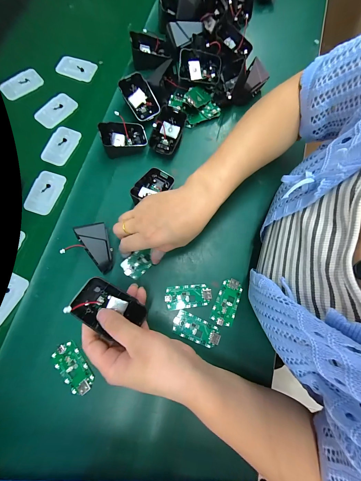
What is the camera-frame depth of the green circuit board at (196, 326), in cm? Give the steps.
Edge pixels: (173, 319), (219, 342)
True span across the view ≈ 6.8 cm
Apparent span = √((219 − 173)² + (342 − 319)²) = 51 px
Focal length ≈ 210 px
Distance = focal length × true span / apparent span = 210 × 6.8 / 51 = 28.0 cm
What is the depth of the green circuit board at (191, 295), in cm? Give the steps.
Edge pixels: (164, 299), (211, 294)
True span across the view ≈ 6.6 cm
Apparent span = √((211 − 164)² + (299 − 294)²) = 47 px
Distance = focal length × true span / apparent span = 210 × 6.6 / 47 = 29.5 cm
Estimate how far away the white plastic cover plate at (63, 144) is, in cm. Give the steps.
Edge pixels: (71, 129), (51, 164)
True span across the view ≈ 6.7 cm
Apparent span = √((71 − 51)² + (164 − 129)²) = 40 px
Distance = focal length × true span / apparent span = 210 × 6.7 / 40 = 35.2 cm
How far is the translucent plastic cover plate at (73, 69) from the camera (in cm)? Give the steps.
Edge pixels: (58, 62), (94, 74)
True span across the view ≈ 7.0 cm
Apparent span = √((94 − 58)² + (74 − 62)²) = 38 px
Distance = focal length × true span / apparent span = 210 × 7.0 / 38 = 38.7 cm
